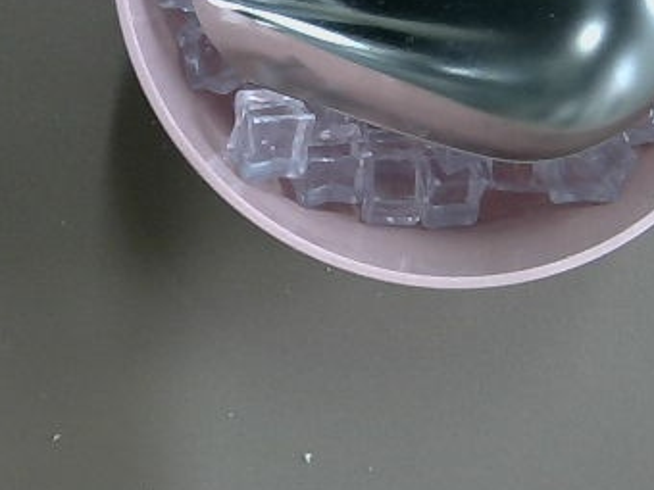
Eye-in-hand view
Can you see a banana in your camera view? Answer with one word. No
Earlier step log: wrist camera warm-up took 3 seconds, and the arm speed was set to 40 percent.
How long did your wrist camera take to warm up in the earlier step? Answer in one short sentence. The wrist camera took 3 seconds to warm up.
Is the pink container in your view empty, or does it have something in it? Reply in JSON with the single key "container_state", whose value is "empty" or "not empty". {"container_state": "not empty"}
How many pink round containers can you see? There is one pink round container in view.
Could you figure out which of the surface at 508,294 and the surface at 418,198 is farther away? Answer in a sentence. When the surface at 508,294 and the surface at 418,198 are compared by camera distance, the farther is the surface at 508,294.
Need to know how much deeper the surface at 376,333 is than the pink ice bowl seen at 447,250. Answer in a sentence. The surface at 376,333 is farther from the camera than the pink ice bowl seen at 447,250 by 6.8 centimetres.
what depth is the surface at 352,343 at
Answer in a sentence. The z-distance from the camera to the surface at 352,343 is 35.8 centimetres.
